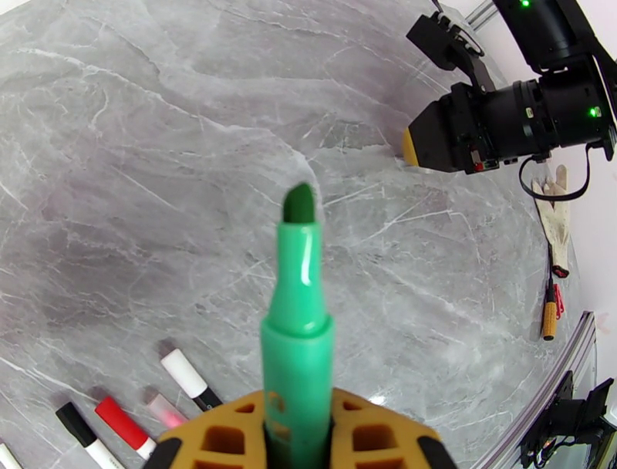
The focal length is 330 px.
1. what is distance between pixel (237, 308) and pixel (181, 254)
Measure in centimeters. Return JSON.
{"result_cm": 5.3}
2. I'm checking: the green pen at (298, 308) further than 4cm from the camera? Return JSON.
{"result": true}
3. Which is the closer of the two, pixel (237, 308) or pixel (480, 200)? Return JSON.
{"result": "pixel (237, 308)"}
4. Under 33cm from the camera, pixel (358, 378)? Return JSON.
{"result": true}
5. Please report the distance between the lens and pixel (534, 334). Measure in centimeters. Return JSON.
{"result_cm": 34.4}
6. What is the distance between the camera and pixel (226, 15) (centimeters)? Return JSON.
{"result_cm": 26.8}
